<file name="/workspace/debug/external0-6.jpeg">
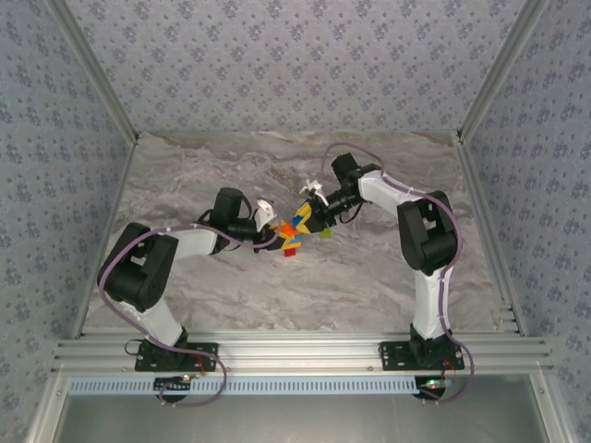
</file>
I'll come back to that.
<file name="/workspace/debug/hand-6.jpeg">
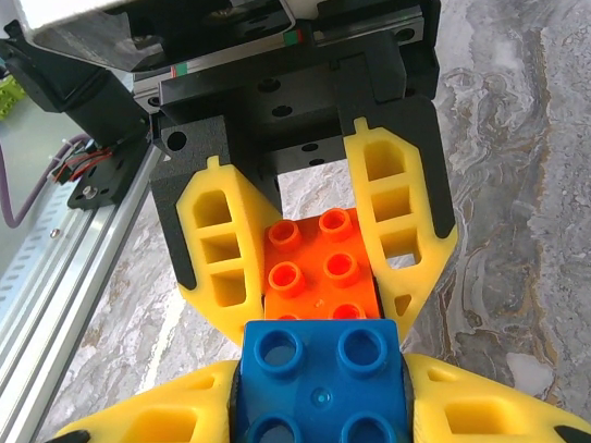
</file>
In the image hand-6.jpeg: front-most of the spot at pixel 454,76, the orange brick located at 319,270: the orange brick located at 319,270
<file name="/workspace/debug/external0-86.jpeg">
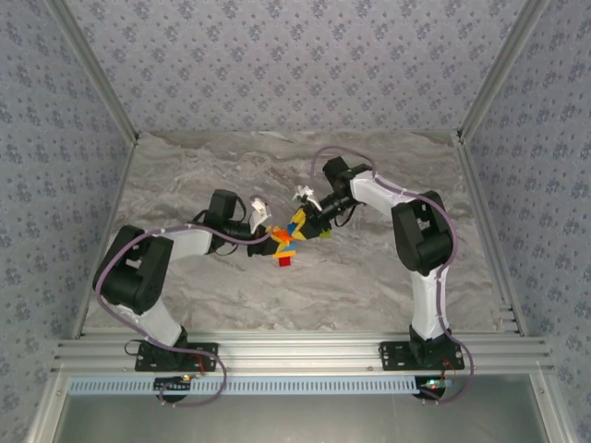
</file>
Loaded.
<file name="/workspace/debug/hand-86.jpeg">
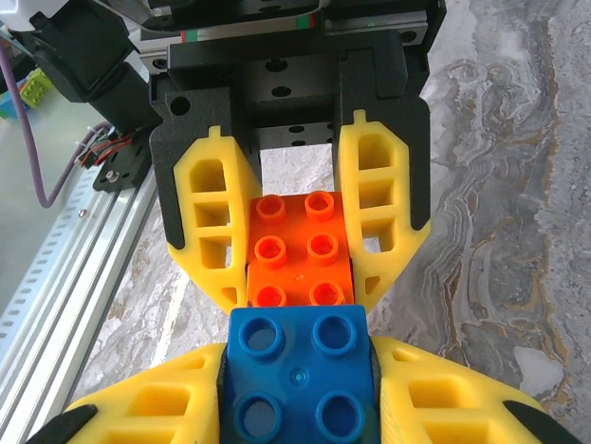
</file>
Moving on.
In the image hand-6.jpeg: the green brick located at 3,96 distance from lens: 73.4 cm
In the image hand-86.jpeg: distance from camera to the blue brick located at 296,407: 7.1 cm
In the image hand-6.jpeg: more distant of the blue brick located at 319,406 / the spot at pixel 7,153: the spot at pixel 7,153
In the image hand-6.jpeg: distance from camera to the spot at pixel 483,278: 21.0 cm
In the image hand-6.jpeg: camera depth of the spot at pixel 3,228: 48.4 cm
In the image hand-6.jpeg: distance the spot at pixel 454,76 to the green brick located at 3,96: 75.1 cm
